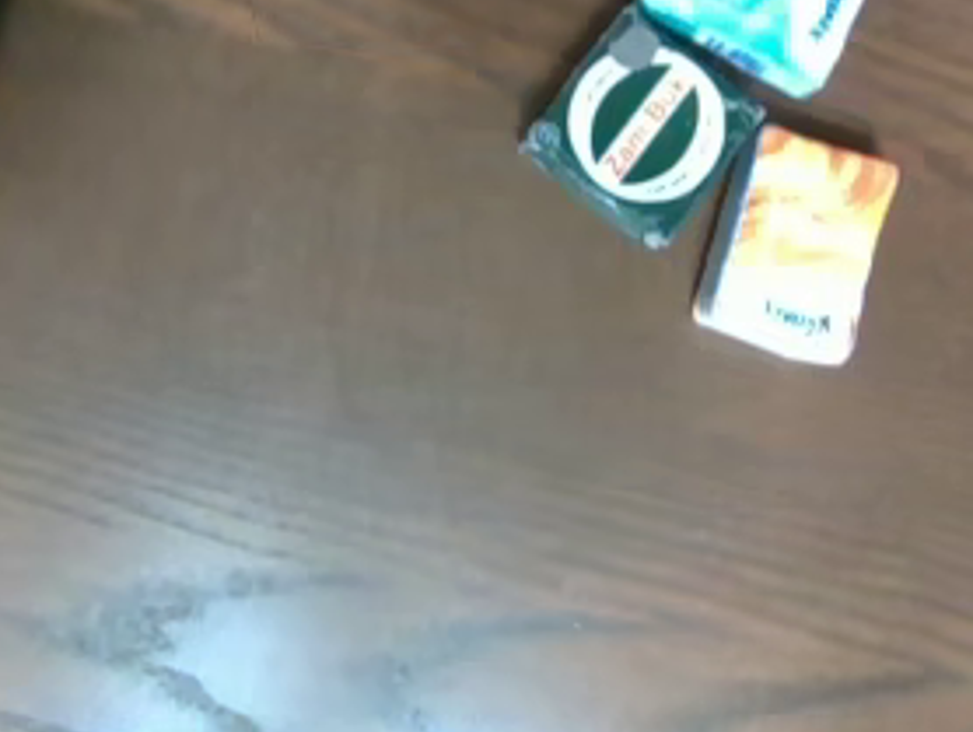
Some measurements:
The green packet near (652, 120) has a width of 0.063 m.
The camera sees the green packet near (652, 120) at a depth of 0.401 m.
